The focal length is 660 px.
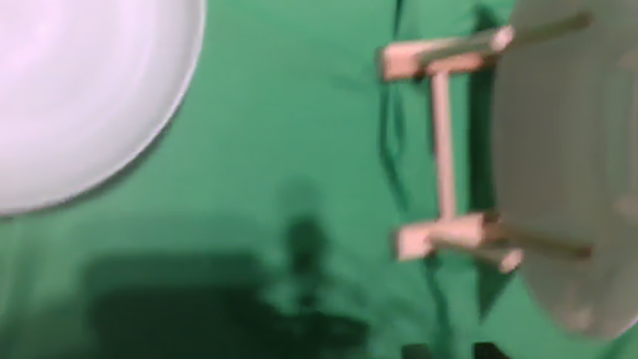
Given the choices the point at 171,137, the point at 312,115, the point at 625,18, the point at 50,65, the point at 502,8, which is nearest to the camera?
the point at 625,18

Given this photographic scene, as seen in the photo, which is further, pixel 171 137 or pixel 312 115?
pixel 312 115

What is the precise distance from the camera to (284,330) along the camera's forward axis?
0.415 m

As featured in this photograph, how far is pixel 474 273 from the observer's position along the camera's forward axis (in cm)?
45.6

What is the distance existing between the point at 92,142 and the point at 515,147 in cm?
25.1

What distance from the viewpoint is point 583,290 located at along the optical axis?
0.343m

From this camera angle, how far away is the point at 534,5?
378 mm

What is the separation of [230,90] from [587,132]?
0.663ft

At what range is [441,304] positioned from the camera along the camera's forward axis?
17.68 inches

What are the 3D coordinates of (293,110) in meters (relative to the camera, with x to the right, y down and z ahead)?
(-0.016, -0.042, 0.409)

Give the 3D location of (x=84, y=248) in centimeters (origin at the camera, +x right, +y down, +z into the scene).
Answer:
(-13.2, 3.9, 37.6)

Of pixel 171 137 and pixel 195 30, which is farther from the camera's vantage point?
pixel 171 137

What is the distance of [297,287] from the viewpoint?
1.367 ft

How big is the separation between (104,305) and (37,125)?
108 mm

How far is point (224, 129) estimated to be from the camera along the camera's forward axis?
1.303ft

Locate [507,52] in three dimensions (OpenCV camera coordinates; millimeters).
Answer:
(119, -80, 419)

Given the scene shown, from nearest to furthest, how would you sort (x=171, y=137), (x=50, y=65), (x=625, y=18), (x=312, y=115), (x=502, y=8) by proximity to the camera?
(x=625, y=18) < (x=50, y=65) < (x=171, y=137) < (x=312, y=115) < (x=502, y=8)

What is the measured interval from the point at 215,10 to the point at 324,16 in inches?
2.60

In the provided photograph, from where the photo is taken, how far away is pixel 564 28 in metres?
0.350

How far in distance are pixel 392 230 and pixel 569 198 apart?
11.5 centimetres

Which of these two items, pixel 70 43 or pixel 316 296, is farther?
pixel 316 296

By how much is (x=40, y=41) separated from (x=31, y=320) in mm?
150

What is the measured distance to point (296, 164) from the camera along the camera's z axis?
16.21 inches
